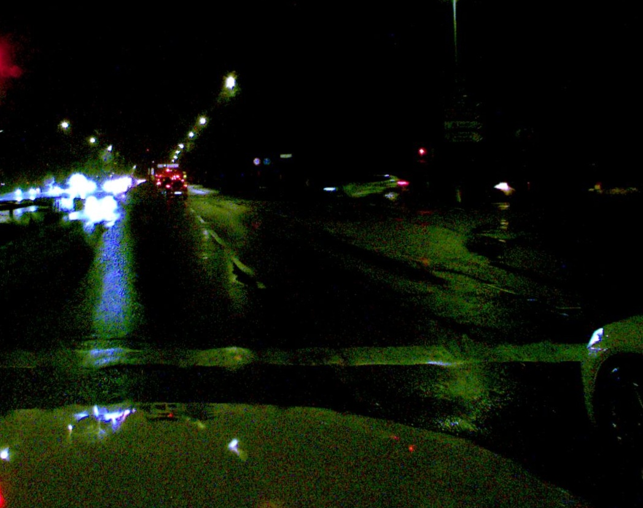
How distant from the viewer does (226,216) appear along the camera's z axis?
2203 cm

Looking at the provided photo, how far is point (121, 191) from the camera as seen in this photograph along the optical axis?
39908mm

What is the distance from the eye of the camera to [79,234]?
13539 mm

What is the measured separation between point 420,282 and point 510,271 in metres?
1.82

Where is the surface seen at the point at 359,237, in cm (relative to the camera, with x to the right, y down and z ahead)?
(82, -40, 1524)

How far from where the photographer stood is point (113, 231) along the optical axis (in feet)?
53.5

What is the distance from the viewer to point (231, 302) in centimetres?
749

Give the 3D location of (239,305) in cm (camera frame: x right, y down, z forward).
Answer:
(-100, 62, 734)

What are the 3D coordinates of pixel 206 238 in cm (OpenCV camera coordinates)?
(-290, -34, 1500)

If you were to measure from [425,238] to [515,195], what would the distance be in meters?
17.1

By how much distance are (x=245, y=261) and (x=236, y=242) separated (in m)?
3.24

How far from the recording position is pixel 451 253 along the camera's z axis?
12645 millimetres

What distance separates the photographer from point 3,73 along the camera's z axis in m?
7.69

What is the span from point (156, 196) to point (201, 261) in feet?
102

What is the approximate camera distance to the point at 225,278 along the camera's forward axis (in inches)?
363

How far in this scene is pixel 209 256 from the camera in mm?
11664

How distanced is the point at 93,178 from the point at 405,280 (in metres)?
42.7

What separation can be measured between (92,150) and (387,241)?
101 ft
